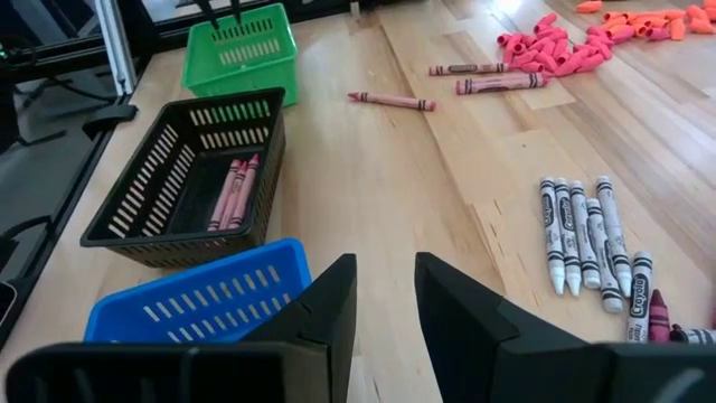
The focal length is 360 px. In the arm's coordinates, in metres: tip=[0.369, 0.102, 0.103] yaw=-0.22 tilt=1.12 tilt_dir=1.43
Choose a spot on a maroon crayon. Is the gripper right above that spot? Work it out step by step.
Maroon crayon: pixel (660, 329)
Spot straight below the gripper: (409, 385)
Offset right in the image: about 0.130 m
Offset up in the image: about 0.020 m
Image right, in the arm's axes = (cos(yaw), sin(yaw)) = (cos(-0.22), sin(-0.22)) = (0.976, -0.218)
Image up, in the arm's axes = (-sin(yaw), cos(yaw)) = (0.218, 0.976)
Move = offset right * image right + offset up * image up = 0.130 * (0.976, -0.218) + 0.020 * (0.218, 0.976) = (0.131, -0.009) m
New position = tip + move = (0.369, 0.102) + (0.131, -0.009) = (0.500, 0.093) m
Length of the move = sqrt(0.131^2 + (-0.009)^2) = 0.131 m
Lined up (within 0.02 m)? 0.131 >= 0.02, so no
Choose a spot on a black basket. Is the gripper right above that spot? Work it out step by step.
Black basket: pixel (209, 130)
Spot straight below the gripper: (409, 385)
Offset right in the image: about -0.160 m
Offset up in the image: about 0.215 m
Image right, in the arm's axes = (cos(yaw), sin(yaw)) = (cos(-0.22), sin(-0.22)) = (0.976, -0.218)
Image up, in the arm's axes = (-sin(yaw), cos(yaw)) = (0.218, 0.976)
Move = offset right * image right + offset up * image up = -0.160 * (0.976, -0.218) + 0.215 * (0.218, 0.976) = (-0.109, 0.245) m
New position = tip + move = (0.369, 0.102) + (-0.109, 0.245) = (0.260, 0.347) m
Length of the move = sqrt((-0.109)^2 + 0.245^2) = 0.268 m
Lined up (within 0.02 m)? 0.268 >= 0.02, so no
